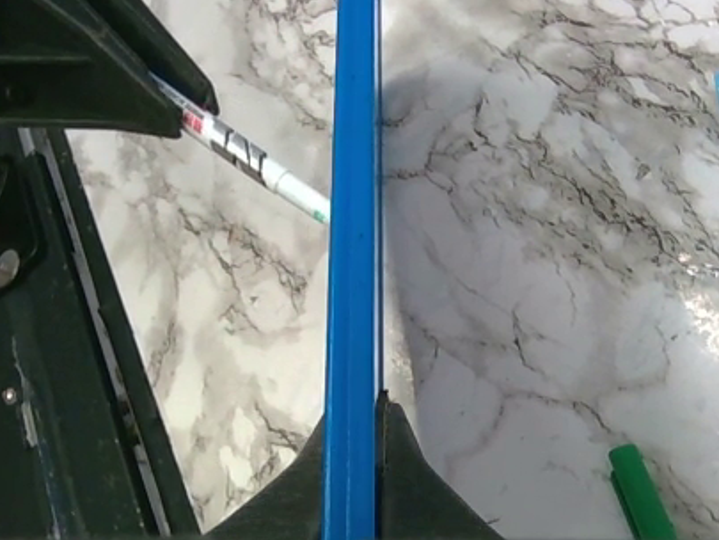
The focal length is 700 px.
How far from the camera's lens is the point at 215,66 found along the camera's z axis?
1.567 feet

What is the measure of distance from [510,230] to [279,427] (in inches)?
5.86

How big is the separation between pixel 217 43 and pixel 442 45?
18.2cm

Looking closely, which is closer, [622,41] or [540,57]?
[622,41]

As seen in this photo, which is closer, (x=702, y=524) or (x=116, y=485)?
(x=702, y=524)

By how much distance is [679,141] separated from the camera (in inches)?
11.15

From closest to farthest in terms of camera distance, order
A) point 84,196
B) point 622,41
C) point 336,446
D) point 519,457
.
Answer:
point 336,446, point 519,457, point 622,41, point 84,196

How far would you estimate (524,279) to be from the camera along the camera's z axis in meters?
0.30

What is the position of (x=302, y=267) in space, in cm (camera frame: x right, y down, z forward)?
(-3.0, -0.1, 37.4)

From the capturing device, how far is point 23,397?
0.47 metres

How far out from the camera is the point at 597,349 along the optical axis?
0.894ft

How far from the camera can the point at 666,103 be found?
29.2cm

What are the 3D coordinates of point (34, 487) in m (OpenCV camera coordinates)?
(-0.203, 0.136, 0.435)

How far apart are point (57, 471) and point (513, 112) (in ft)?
1.11

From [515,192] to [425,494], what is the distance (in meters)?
0.24

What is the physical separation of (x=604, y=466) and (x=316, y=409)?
0.14 m

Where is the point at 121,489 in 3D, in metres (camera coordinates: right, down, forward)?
(-0.134, 0.124, 0.391)

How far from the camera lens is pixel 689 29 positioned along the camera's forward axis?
0.30 m

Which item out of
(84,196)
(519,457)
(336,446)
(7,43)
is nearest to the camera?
(336,446)

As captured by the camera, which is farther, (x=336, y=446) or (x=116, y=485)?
(x=116, y=485)

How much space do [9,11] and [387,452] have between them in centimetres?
21.6

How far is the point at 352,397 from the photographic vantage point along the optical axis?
0.08 meters

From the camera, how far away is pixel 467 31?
0.36m
